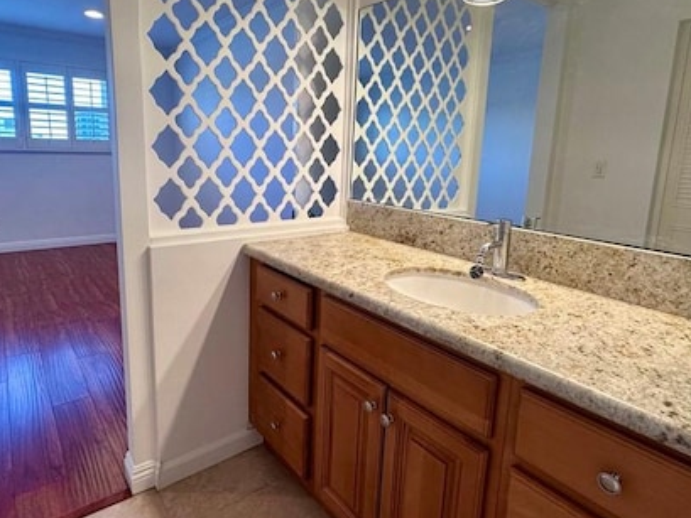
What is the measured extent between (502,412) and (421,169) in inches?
41.2

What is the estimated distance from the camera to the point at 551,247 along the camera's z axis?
127 centimetres

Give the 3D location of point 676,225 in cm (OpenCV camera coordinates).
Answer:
(78, -9, 108)

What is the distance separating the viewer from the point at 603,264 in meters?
1.17

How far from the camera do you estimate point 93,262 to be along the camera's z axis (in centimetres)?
425

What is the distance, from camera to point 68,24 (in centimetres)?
397

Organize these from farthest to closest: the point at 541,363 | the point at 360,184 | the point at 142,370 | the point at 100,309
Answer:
the point at 100,309
the point at 360,184
the point at 142,370
the point at 541,363

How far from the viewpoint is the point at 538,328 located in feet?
3.05

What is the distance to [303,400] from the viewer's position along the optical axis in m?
1.43

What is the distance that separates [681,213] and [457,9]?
37.8 inches

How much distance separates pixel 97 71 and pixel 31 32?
71 centimetres

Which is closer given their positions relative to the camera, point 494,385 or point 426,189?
point 494,385

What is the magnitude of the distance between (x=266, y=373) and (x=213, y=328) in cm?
26

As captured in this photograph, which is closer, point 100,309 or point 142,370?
point 142,370

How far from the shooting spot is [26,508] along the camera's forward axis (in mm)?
1450

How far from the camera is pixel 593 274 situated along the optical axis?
46.9 inches

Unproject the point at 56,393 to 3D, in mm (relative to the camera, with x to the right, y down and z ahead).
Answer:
(-1438, 659, 2059)

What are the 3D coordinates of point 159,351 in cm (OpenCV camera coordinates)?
(-66, 32, 148)

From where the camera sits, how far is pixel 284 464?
170 cm

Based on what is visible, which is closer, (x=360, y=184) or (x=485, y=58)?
(x=485, y=58)

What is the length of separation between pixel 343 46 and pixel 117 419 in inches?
75.8

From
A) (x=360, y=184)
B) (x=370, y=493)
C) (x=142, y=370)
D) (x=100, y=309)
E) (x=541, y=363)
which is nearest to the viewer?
(x=541, y=363)

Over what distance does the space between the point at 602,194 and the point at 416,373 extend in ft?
2.33
